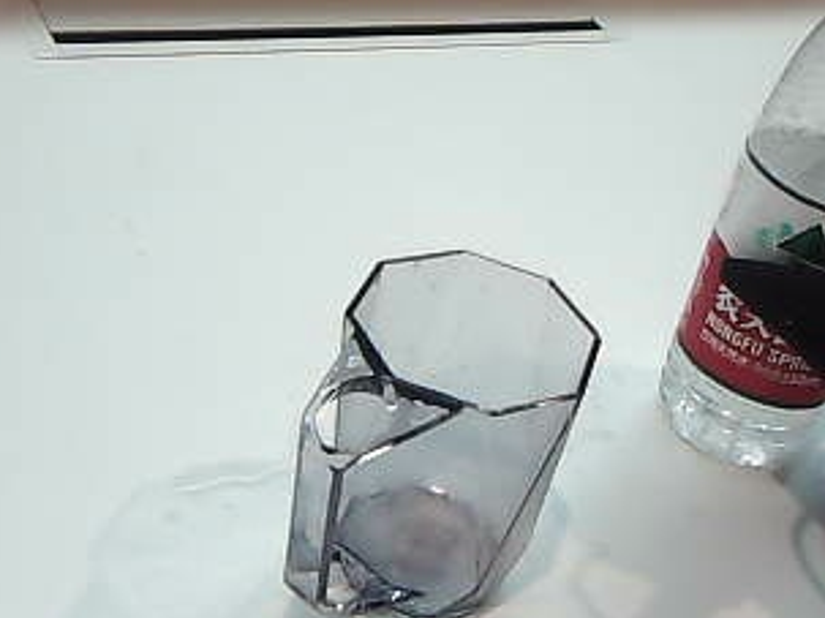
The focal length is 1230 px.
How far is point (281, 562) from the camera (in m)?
0.419
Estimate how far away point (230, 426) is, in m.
0.468
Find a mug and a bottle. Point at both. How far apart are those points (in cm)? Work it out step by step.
Mug: pixel (437, 439), depth ≈ 35.3 cm
Bottle: pixel (823, 194), depth ≈ 43.2 cm
Difference across the image ≈ 15.2 cm
Depth difference = 43.2 - 35.3 = 7.9 cm
Distance = sqrt(difference across the image^2 + depth difference^2) = sqrt(15.2^2 + 7.9^2) = 17.1 cm
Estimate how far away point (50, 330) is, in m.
0.492
